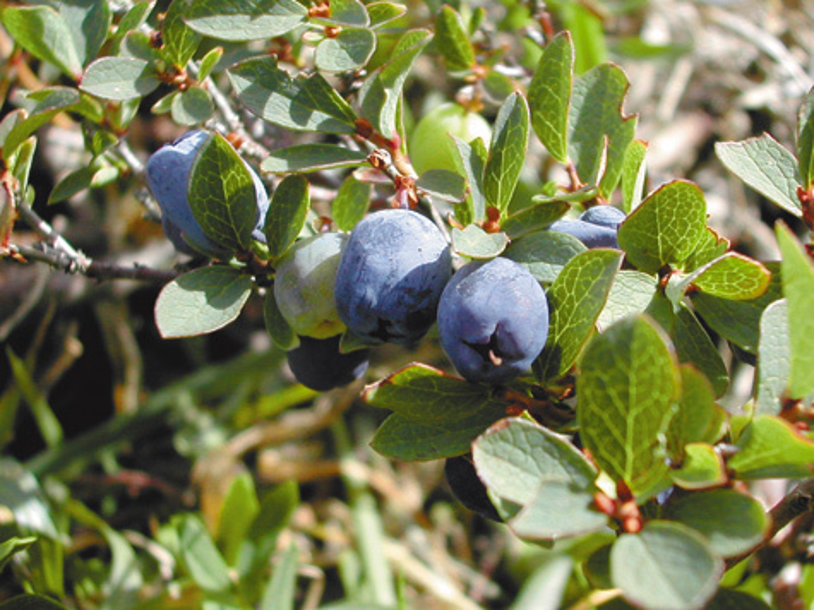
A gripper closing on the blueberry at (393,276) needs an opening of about 0.8 cm.
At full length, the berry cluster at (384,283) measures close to 3.0 cm.
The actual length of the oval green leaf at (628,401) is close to 1.2 cm.
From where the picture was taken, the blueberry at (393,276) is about 8.4 cm away.
